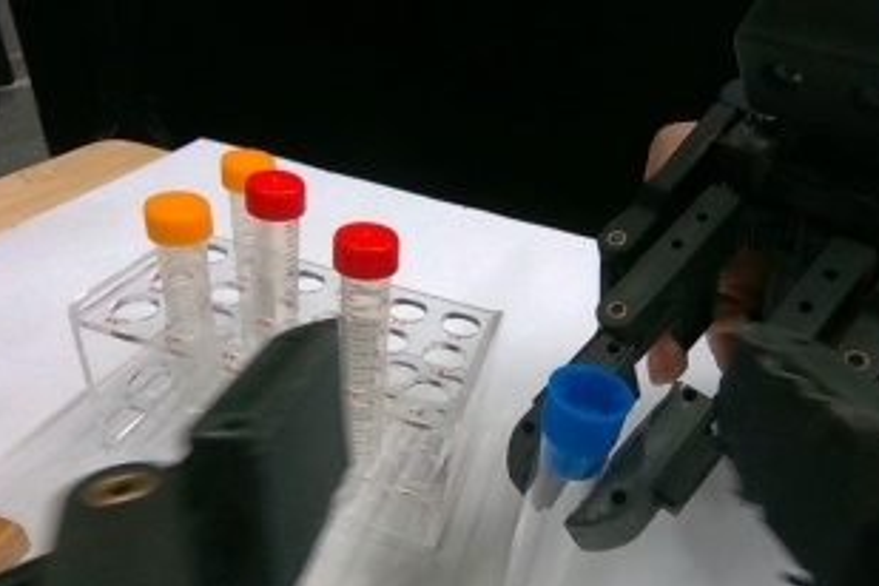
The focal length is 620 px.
So how far away from us is the red cap at x=365, y=240 in this picture?

roughly 19.4 centimetres

For my lab report, what is the width of the red cap at x=365, y=240?

roughly 1.9 centimetres

I want to know how far the blue-capped tube at x=590, y=393 is from the camera.

roughly 12.0 centimetres

